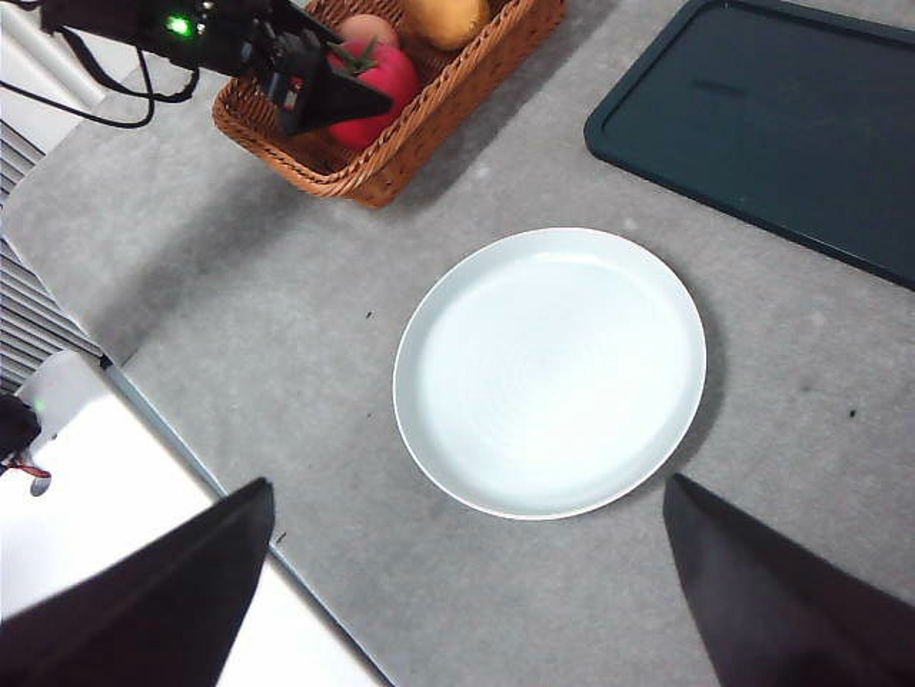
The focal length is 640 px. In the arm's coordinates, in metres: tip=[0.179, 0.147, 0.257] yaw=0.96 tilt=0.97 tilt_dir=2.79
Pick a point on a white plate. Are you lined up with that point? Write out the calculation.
White plate: pixel (551, 364)
Spot straight below the gripper: (643, 647)
Error right in the picture ≈ -0.032 m
Error up in the picture ≈ 0.155 m
Picture right, in the arm's axes = (cos(yaw), sin(yaw)) = (cos(0.96), sin(0.96)) = (0.574, 0.819)
Picture up, in the arm's axes = (-sin(yaw), cos(yaw)) = (-0.819, 0.574)
Move = error right × picture right + error up × picture up = -0.032 × (0.574, 0.819) + 0.155 × (-0.819, 0.574) = (-0.145, 0.063) m
New position = tip + move = (0.179, 0.147) + (-0.145, 0.063) = (0.034, 0.210) m
Length of the move = √((-0.145)² + 0.063²) = 0.158 m
Lined up (within 0.02 m)? 0.158 ≥ 0.02, so no
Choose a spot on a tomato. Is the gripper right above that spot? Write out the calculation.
Tomato: pixel (389, 72)
Spot straight below the gripper: (643, 647)
Error right in the picture ≈ -0.119 m
Error up in the picture ≈ 0.378 m
Picture right, in the arm's axes = (cos(yaw), sin(yaw)) = (cos(0.96), sin(0.96)) = (0.574, 0.819)
Picture up, in the arm's axes = (-sin(yaw), cos(yaw)) = (-0.819, 0.574)
Move = error right × picture right + error up × picture up = -0.119 × (0.574, 0.819) + 0.378 × (-0.819, 0.574) = (-0.378, 0.120) m
New position = tip + move = (0.179, 0.147) + (-0.378, 0.120) = (-0.199, 0.267) m
Length of the move = √((-0.378)² + 0.120²) = 0.397 m
Lined up (within 0.02 m)? 0.397 ≥ 0.02, so no
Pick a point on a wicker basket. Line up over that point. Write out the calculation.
Wicker basket: pixel (462, 78)
Spot straight below the gripper: (643, 647)
Error right in the picture ≈ -0.063 m
Error up in the picture ≈ 0.350 m
Picture right, in the arm's axes = (cos(yaw), sin(yaw)) = (cos(0.96), sin(0.96)) = (0.574, 0.819)
Picture up, in the arm's axes = (-sin(yaw), cos(yaw)) = (-0.819, 0.574)
Move = error right × picture right + error up × picture up = -0.063 × (0.574, 0.819) + 0.350 × (-0.819, 0.574) = (-0.323, 0.149) m
New position = tip + move = (0.179, 0.147) + (-0.323, 0.149) = (-0.144, 0.296) m
Length of the move = √((-0.323)² + 0.149²) = 0.356 m
Lined up to begin with (within 0.02 m)? 0.356 ≥ 0.02, so no
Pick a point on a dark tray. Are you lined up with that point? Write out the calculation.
Dark tray: pixel (764, 108)
Spot straight below the gripper: (643, 647)
Error right in the picture ≈ 0.122 m
Error up in the picture ≈ 0.310 m
Picture right, in the arm's axes = (cos(yaw), sin(yaw)) = (cos(0.96), sin(0.96)) = (0.574, 0.819)
Picture up, in the arm's axes = (-sin(yaw), cos(yaw)) = (-0.819, 0.574)
Move = error right × picture right + error up × picture up = 0.122 × (0.574, 0.819) + 0.310 × (-0.819, 0.574) = (-0.184, 0.278) m
New position = tip + move = (0.179, 0.147) + (-0.184, 0.278) = (-0.005, 0.425) m
Length of the move = √((-0.184)² + 0.278²) = 0.333 m
Lined up (within 0.02 m)? 0.333 ≥ 0.02, so no
